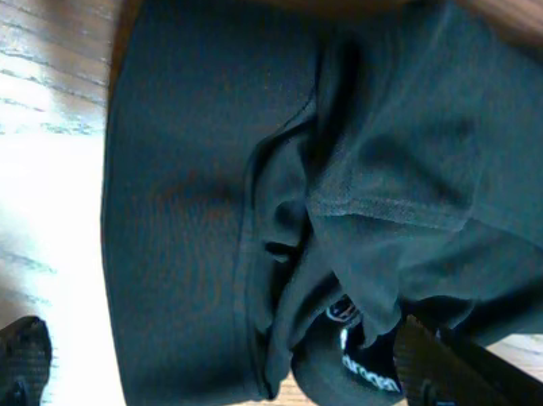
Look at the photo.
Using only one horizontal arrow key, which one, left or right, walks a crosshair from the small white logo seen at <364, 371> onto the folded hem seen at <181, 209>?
left

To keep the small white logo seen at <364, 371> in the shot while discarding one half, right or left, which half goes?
left

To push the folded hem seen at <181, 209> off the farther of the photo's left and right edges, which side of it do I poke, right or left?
left

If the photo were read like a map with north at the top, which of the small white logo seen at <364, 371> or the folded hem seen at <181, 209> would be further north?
the folded hem

